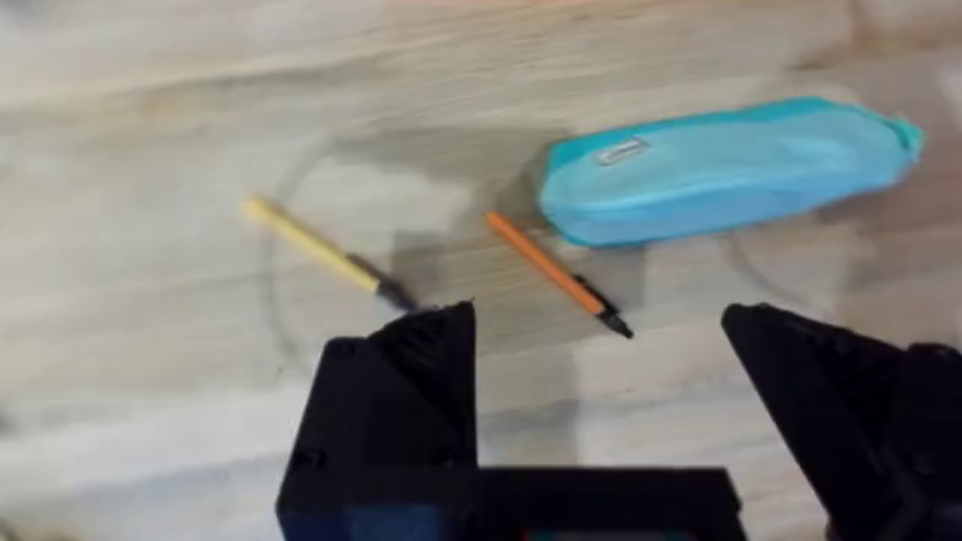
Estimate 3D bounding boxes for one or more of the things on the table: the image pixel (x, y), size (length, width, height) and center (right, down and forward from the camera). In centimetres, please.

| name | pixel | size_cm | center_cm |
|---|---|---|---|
| light blue pencil case | [710, 172] | [24.0, 7.6, 9.8] | [16.0, -6.8, 36.7] |

